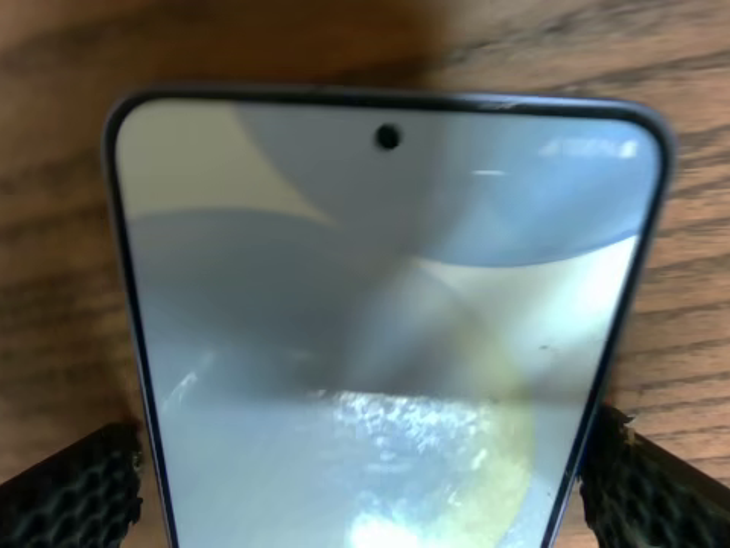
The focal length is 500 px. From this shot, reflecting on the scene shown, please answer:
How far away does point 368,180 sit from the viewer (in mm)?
70

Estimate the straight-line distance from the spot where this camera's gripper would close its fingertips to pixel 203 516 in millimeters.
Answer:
31

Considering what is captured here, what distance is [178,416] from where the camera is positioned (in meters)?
0.087

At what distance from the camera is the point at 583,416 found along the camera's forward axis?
0.292 ft

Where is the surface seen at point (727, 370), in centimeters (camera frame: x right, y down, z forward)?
(6.6, 1.8, 9.2)

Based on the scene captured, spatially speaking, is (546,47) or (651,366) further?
(651,366)

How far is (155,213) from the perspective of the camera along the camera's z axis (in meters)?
0.072

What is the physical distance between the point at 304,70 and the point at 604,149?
0.043 meters

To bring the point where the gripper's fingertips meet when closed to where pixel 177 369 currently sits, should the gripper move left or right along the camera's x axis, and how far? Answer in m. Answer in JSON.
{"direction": "left", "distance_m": 0.027}

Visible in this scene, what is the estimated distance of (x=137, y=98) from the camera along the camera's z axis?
6.9cm

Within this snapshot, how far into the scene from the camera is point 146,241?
74mm

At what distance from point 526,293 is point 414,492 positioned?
0.045 meters

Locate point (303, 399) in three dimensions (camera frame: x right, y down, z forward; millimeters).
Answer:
(-11, 22, 85)

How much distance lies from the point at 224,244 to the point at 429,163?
0.032 meters

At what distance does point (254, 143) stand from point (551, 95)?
43 millimetres

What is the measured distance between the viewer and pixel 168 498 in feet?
0.312

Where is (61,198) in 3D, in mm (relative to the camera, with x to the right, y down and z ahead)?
(-48, -12, 75)

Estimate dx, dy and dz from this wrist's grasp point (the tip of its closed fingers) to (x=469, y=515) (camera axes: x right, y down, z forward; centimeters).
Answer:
(2.5, 1.3, 0.2)

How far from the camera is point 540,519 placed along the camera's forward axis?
9.9cm

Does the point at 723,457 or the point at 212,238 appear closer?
the point at 212,238

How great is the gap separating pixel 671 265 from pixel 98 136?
0.093 m

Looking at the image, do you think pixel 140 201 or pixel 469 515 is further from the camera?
pixel 469 515

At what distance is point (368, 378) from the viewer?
8.3cm
